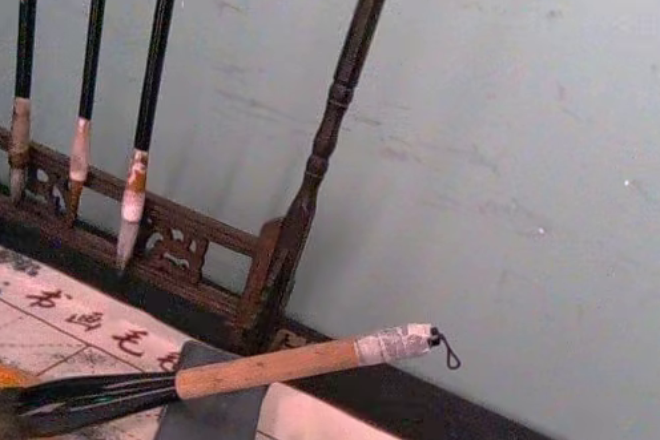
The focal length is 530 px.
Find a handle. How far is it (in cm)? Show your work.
Location: (410, 340)
Edges: (175, 387), (432, 336)
Size in pixels = √((432 - 175)² + (387 - 336)²) = 262 px
Actual size ≈ 11.4 cm
Depth = focal length · actual size / size in pixels = 530 · 11.4 / 262 = 23.1 cm
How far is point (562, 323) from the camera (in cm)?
40.5
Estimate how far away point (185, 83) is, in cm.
42.3
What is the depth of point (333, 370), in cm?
22.8
